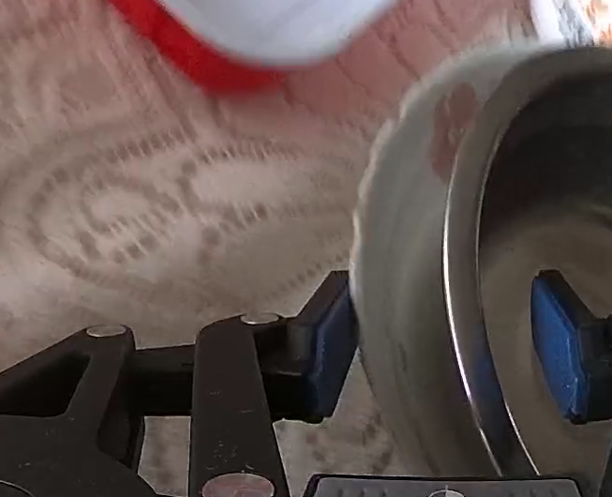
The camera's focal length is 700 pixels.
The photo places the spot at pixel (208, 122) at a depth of 7.9 inches.
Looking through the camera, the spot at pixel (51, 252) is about 6.7 inches away.
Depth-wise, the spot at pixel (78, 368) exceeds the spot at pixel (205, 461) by 0.8 inches.
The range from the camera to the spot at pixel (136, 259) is 7.0 inches.
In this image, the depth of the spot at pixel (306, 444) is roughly 6.9 inches.
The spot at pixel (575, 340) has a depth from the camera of 4.1 inches.
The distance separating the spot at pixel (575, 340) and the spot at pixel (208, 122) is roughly 5.1 inches.
